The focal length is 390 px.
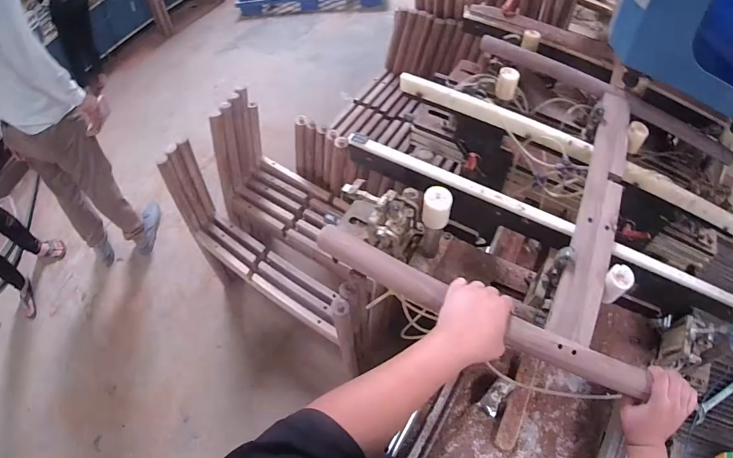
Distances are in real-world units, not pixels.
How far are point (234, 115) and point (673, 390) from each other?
3.978ft

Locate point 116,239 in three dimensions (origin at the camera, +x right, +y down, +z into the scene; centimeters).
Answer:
(-114.9, 7.8, 149.4)

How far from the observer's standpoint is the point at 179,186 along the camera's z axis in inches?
39.64

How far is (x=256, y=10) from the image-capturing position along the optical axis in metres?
2.493

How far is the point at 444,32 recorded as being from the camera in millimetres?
1251

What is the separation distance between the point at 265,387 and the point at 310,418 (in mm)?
1166

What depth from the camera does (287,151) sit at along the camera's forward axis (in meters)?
2.222

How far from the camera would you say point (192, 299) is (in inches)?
56.56

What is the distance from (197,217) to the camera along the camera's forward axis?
111.3 centimetres

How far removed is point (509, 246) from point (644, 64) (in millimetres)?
505

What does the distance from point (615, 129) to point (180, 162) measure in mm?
1070

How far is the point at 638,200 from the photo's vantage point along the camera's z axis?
2.386ft

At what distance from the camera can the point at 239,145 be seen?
1161mm

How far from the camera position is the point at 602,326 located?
0.604 meters

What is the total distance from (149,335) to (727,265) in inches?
77.20

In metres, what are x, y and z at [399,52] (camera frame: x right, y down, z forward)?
(0.112, -0.692, 1.404)

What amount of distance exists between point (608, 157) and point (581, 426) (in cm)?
61.5

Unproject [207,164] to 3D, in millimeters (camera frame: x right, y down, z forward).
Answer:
(-891, -330, 1999)
